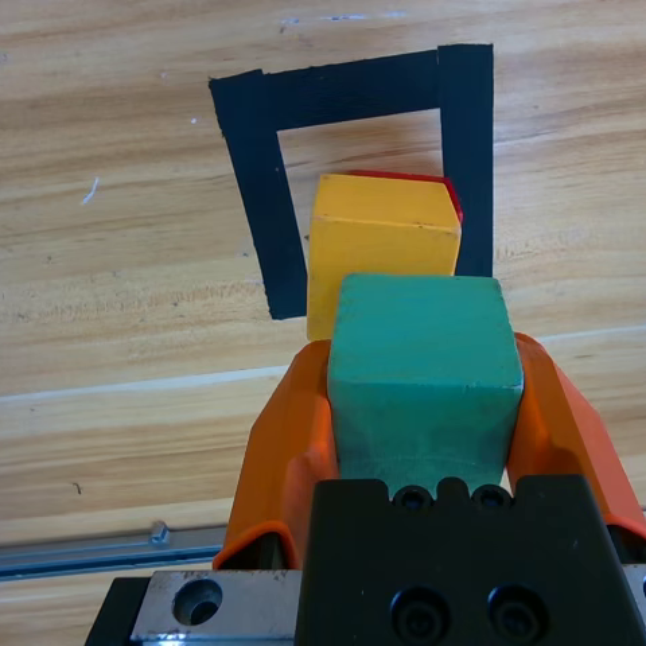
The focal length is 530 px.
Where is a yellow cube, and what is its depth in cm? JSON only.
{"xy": [374, 225], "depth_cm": 13.8}
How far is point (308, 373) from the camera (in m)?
0.121
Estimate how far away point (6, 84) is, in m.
0.189
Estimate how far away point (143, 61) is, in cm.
18.6
